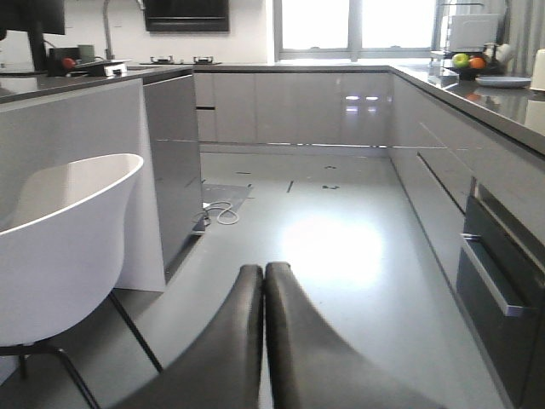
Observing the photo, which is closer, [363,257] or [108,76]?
[108,76]

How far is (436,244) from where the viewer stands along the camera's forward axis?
188.3 centimetres

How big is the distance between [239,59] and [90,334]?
3.25 meters

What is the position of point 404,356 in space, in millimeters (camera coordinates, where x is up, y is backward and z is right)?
(-549, -1365, 459)

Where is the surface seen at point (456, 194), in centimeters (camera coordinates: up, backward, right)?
(-3.2, -157.5, 72.1)

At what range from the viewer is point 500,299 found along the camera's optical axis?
1052 mm

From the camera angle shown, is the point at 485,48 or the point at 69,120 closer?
the point at 69,120

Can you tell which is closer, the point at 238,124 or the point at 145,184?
the point at 145,184

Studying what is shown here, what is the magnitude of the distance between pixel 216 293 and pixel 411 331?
75.0 cm

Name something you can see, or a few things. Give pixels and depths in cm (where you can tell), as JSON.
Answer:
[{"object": "green fruit", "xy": [461, 60], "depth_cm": 204.6}, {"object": "tabletop", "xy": [503, 107]}, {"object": "white chair", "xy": [68, 221], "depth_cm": 71.6}, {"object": "white cable", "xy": [222, 213]}]

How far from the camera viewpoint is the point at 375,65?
346.6cm

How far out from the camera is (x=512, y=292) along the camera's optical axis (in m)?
1.05

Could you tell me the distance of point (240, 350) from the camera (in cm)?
7.4

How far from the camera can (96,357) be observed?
1.38 meters

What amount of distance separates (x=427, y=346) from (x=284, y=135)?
260.9 centimetres

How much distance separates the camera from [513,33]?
2485mm

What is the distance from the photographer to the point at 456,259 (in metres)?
1.57

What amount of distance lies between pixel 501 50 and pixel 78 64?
2059 millimetres
